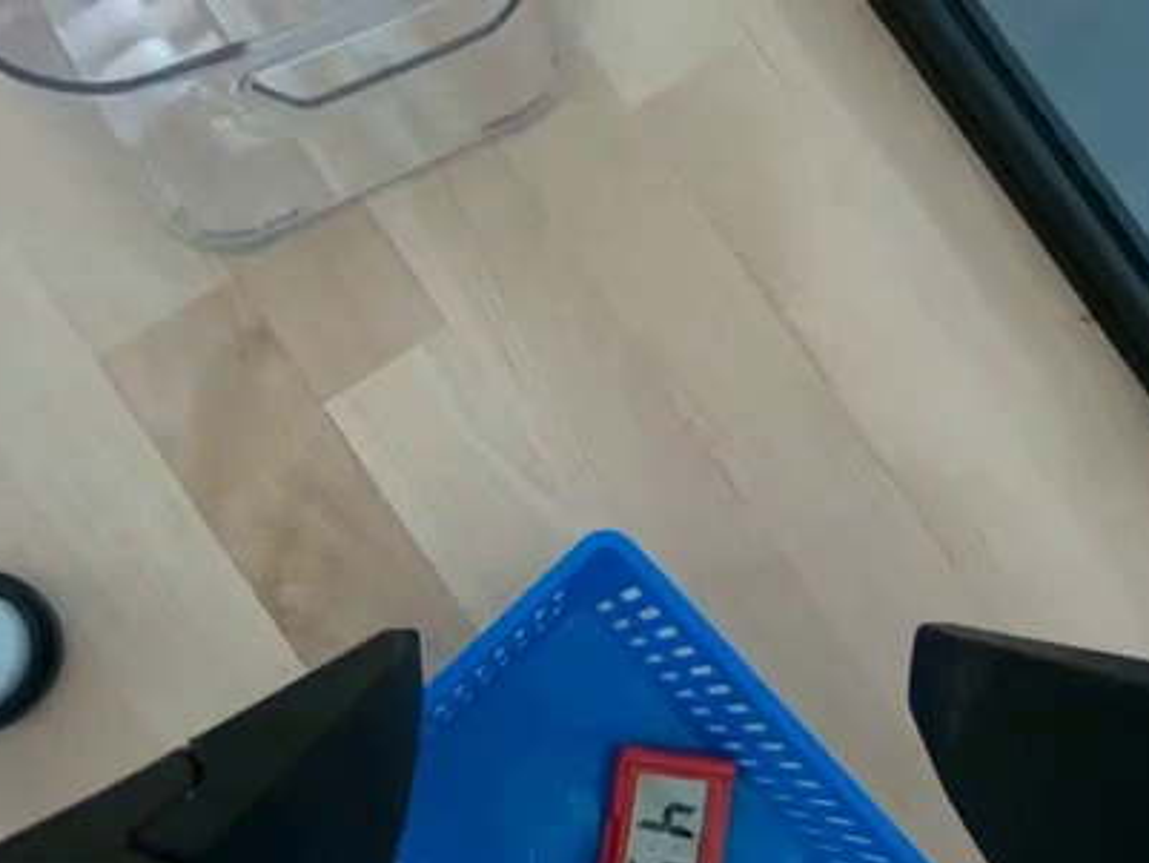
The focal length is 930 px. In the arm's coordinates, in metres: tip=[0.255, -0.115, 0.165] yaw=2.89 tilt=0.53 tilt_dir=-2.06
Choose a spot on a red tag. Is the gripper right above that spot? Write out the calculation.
Red tag: pixel (666, 858)
Spot straight below the gripper: (550, 664)
Error right in the picture ≈ 0.033 m
Error up in the picture ≈ -0.056 m
Picture right, in the arm's axes = (cos(yaw), sin(yaw)) = (cos(2.89), sin(2.89)) = (-0.969, 0.249)
Picture up, in the arm's axes = (-sin(yaw), cos(yaw)) = (-0.249, -0.969)
Move = error right × picture right + error up × picture up = 0.033 × (-0.969, 0.249) + (-0.056) × (-0.249, -0.969) = (-0.018, 0.062) m
New position = tip + move = (0.255, -0.115) + (-0.018, 0.062) = (0.237, -0.053) m
Distance to move = √((-0.018)² + 0.062²) = 0.065 m
Lined up (within 0.02 m)? 0.065 ≥ 0.02, so no
